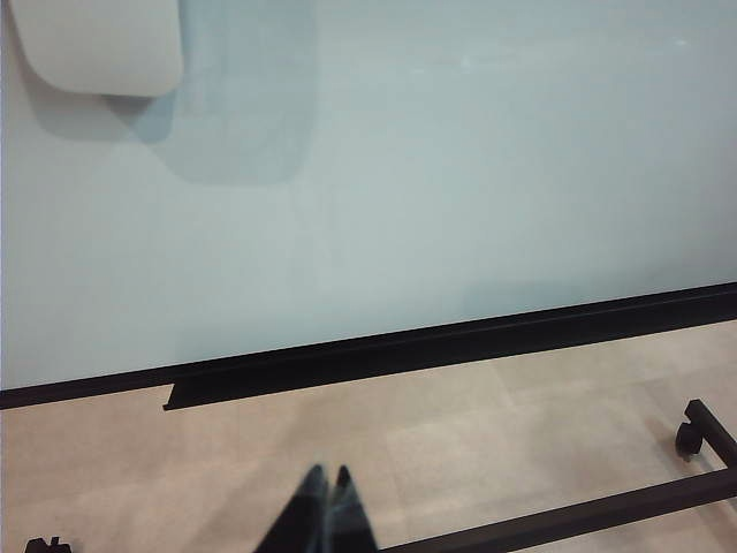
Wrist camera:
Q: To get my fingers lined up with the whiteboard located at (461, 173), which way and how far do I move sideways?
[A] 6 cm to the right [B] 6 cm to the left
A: A
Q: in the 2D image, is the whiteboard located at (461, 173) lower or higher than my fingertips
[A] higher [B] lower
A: A
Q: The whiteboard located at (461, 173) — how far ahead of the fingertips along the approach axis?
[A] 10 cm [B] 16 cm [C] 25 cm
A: C
